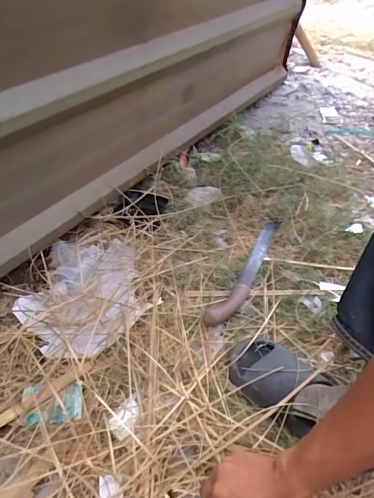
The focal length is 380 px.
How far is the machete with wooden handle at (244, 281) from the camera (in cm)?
85.2
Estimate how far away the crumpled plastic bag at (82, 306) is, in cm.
77.0
